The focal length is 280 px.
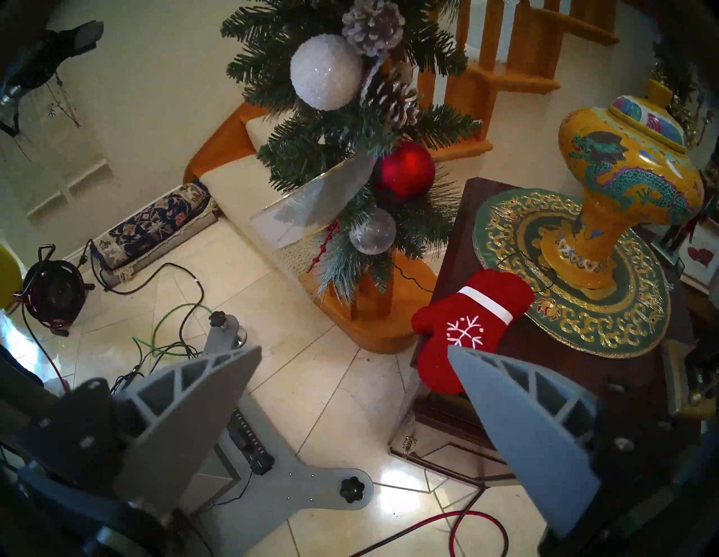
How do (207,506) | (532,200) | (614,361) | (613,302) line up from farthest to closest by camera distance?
1. (207,506)
2. (532,200)
3. (613,302)
4. (614,361)

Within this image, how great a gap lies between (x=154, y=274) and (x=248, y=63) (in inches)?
51.54

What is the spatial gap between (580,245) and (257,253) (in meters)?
1.254

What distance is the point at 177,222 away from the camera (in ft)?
4.330

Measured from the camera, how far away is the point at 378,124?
23.8cm

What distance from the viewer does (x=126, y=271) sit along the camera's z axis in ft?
3.883

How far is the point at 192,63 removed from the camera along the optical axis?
44.51 inches

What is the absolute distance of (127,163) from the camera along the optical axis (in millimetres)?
1190

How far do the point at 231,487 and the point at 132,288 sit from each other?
1063 mm

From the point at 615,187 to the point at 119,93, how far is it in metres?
1.686

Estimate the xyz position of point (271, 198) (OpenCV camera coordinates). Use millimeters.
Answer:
(-410, -380, 1315)

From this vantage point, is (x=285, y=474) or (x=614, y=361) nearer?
(x=614, y=361)

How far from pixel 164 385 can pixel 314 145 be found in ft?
1.061

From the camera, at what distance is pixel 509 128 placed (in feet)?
2.394

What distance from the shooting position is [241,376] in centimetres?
9.2

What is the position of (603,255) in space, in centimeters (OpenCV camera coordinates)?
(25.9, -2.1, 24.7)

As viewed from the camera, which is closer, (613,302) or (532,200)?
(613,302)

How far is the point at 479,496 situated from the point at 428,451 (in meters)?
0.348

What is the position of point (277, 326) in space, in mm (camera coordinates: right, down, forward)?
(-299, 193, 1037)

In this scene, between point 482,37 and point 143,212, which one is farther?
point 143,212

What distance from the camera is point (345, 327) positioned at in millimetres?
933

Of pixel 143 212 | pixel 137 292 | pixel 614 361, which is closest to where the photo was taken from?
pixel 614 361

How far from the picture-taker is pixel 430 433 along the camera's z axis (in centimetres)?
39.1
